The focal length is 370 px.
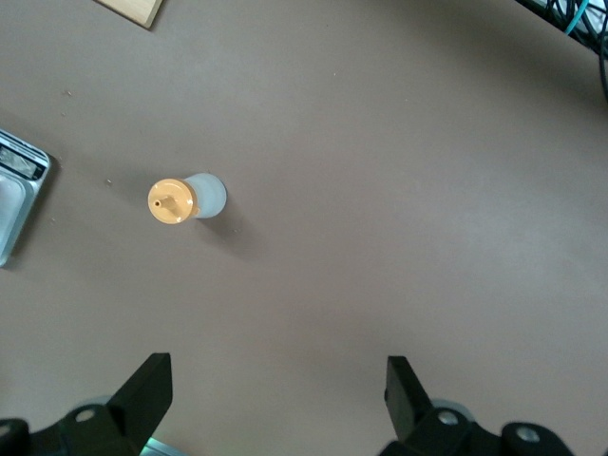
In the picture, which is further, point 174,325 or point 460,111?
point 174,325

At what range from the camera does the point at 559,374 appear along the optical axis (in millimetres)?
641

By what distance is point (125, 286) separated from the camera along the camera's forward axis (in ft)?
1.99

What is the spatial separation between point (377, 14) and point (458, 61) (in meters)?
0.14

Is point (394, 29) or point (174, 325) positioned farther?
point (174, 325)

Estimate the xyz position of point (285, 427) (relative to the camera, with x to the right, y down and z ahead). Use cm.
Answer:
(-3.7, 35.0, 64.7)

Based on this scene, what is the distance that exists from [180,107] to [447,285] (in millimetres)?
519

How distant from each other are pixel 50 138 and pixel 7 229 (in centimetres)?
15.4

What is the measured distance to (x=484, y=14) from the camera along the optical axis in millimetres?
558

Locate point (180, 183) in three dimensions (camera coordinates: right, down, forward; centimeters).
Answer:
(-14.6, -5.3, 42.8)

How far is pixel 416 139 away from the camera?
581 mm

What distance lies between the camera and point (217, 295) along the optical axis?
0.61 metres

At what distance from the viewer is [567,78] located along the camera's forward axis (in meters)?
0.57

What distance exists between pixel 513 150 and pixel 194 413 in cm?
69.7

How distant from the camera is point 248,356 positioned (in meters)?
0.63

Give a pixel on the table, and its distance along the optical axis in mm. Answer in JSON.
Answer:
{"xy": [275, 380], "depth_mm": 634}

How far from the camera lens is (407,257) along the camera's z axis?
23.93 inches
